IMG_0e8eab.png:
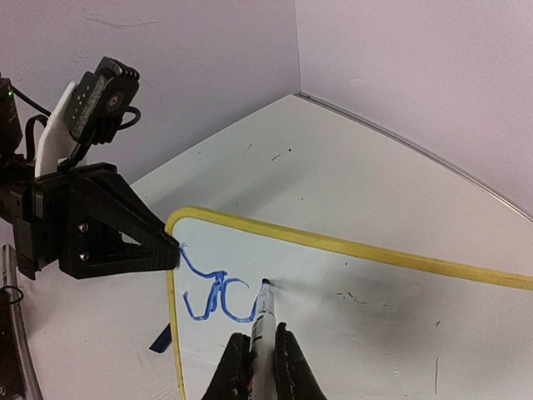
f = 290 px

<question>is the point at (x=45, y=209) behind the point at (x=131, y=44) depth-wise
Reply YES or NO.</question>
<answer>NO</answer>
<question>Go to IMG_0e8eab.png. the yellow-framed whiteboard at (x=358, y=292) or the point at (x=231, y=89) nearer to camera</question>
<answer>the yellow-framed whiteboard at (x=358, y=292)</answer>
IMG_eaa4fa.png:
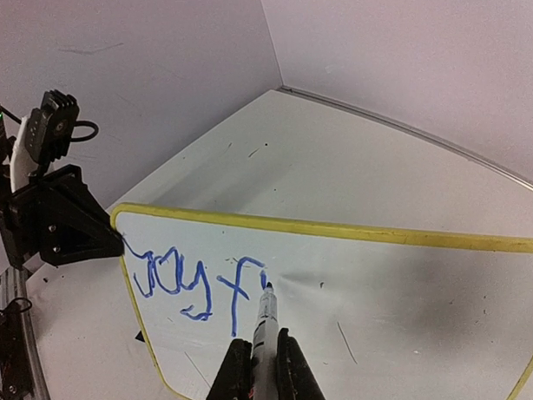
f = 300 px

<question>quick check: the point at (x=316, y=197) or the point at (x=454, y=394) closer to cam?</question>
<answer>the point at (x=454, y=394)</answer>
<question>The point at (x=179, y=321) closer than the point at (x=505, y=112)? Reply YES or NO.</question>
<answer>YES</answer>
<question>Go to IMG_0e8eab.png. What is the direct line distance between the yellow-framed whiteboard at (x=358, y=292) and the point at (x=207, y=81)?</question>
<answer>0.50 m</answer>
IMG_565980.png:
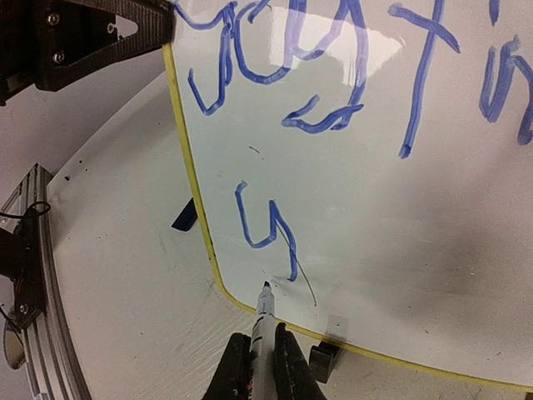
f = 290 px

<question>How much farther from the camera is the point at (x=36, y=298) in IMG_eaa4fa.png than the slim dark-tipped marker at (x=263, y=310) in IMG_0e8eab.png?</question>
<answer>0.30 m</answer>
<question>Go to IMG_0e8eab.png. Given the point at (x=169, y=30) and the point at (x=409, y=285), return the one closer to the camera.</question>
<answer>the point at (x=409, y=285)</answer>
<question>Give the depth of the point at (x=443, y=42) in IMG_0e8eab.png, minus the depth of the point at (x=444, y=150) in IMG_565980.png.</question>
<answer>0.27 m</answer>
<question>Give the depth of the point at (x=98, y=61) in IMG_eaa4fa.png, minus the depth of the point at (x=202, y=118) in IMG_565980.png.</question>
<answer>0.30 m</answer>
